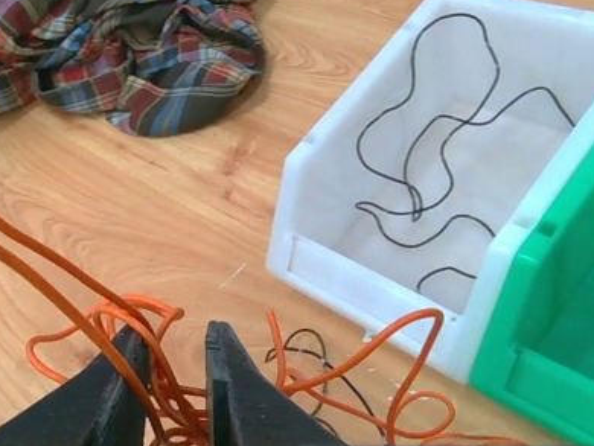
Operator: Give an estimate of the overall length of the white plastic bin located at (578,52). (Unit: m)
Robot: 0.185
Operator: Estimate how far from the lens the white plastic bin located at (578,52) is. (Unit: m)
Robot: 0.319
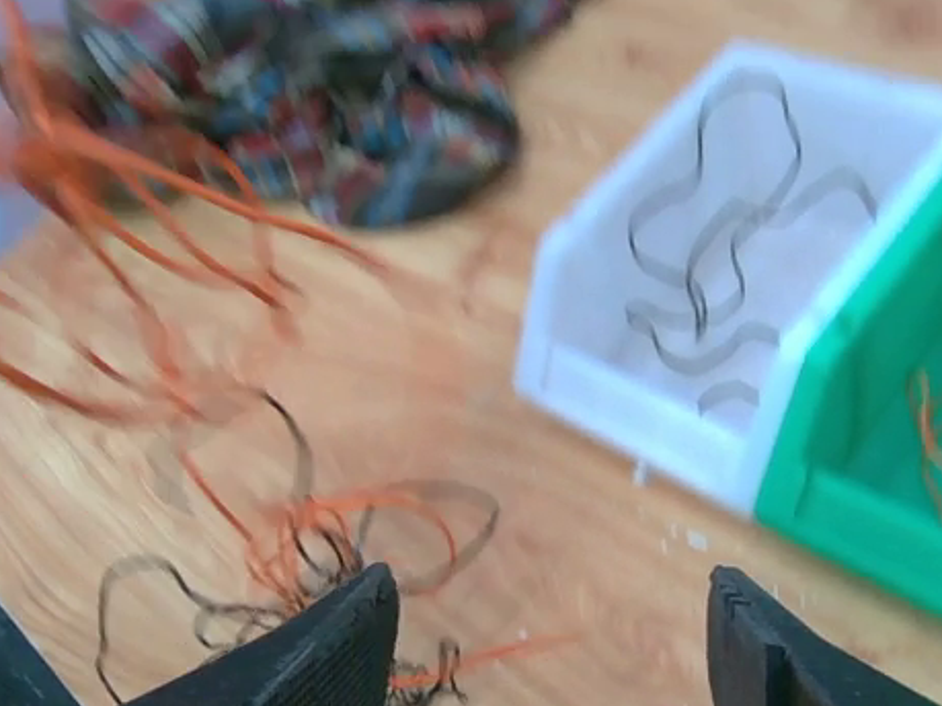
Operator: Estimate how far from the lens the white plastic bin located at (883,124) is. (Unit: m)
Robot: 0.361
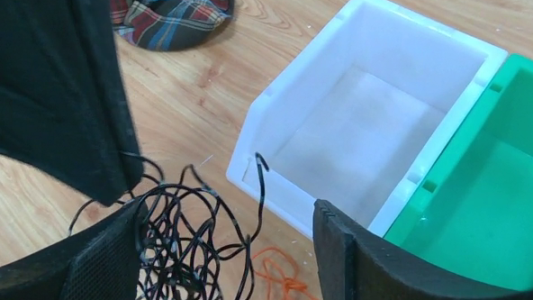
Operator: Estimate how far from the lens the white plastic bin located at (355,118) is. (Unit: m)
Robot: 0.345
